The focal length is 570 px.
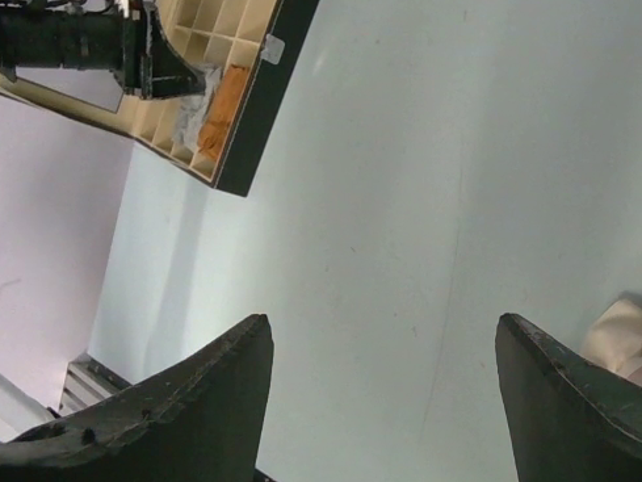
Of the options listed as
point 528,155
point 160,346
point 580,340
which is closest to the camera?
point 580,340

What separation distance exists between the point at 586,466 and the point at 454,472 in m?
0.38

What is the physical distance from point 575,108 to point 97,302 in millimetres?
863

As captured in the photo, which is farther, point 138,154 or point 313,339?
point 138,154

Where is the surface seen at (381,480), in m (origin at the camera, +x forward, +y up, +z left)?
(0.471, -0.203, -0.052)

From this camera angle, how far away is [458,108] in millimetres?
483

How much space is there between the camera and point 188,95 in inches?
26.90

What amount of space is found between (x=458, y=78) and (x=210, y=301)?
405 millimetres

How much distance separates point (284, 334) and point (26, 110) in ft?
1.91

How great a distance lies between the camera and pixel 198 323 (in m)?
0.73

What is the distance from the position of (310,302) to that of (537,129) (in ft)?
0.92

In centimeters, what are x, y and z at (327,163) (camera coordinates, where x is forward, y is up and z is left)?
(59.9, 8.1, -0.9)

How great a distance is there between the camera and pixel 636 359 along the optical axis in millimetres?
307

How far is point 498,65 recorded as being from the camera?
0.46 metres

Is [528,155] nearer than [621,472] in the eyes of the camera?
No

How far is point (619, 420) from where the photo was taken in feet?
0.24

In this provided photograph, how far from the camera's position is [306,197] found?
2.013 ft

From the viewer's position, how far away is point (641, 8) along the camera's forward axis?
1.238ft

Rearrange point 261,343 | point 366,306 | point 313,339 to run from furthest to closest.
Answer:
point 313,339 → point 366,306 → point 261,343

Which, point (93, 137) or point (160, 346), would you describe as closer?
point (160, 346)

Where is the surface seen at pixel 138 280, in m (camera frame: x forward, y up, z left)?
(0.871, -0.059, 0.267)

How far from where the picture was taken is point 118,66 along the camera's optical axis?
62.0cm

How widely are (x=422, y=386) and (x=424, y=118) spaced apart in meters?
0.24
